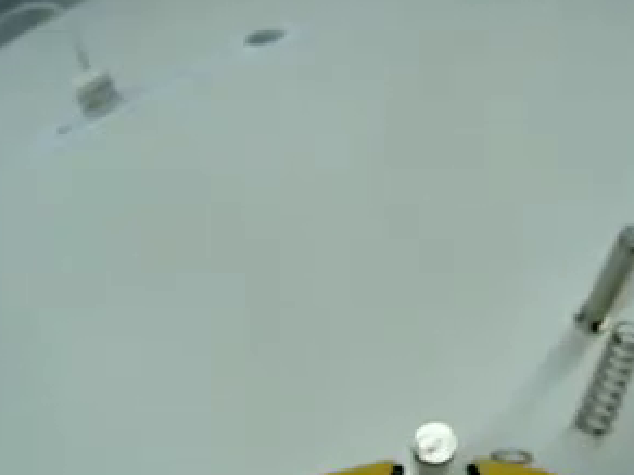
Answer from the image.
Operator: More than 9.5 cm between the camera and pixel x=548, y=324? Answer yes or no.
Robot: Yes.
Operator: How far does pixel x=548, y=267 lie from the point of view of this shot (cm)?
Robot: 20.2
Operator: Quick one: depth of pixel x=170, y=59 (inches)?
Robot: 17.0
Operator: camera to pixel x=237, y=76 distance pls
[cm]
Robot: 37.6
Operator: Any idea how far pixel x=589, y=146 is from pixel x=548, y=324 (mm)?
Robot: 147
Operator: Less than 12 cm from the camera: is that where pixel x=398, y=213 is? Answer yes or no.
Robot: No.
